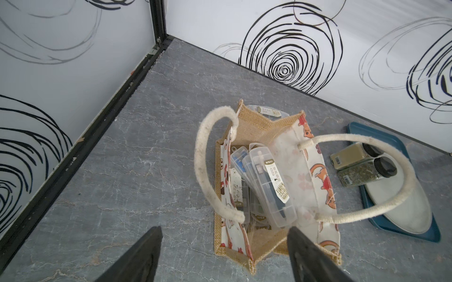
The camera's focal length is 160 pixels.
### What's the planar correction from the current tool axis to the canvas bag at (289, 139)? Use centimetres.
12.5 centimetres to the right, 4.4 centimetres down

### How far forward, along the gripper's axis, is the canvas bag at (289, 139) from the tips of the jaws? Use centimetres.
21.0 centimetres

